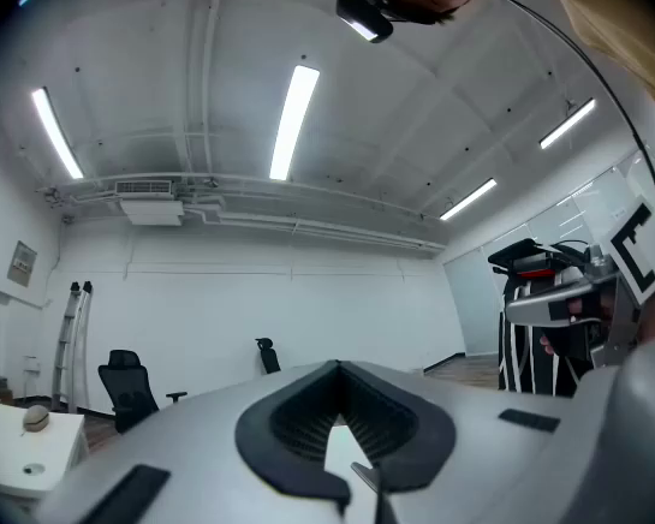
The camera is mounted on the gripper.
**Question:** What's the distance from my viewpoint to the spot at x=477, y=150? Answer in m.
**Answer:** Estimated at 2.464 m.

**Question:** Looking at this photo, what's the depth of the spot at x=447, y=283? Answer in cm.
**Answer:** It's roughly 418.8 cm from the lens.

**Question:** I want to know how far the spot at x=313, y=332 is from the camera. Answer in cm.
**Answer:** Approximately 254.9 cm.

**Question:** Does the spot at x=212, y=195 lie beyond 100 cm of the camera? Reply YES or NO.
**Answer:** YES.

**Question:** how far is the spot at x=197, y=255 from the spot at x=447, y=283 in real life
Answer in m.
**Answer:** ~5.394 m

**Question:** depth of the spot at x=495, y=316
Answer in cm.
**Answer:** It's roughly 284.3 cm from the lens.

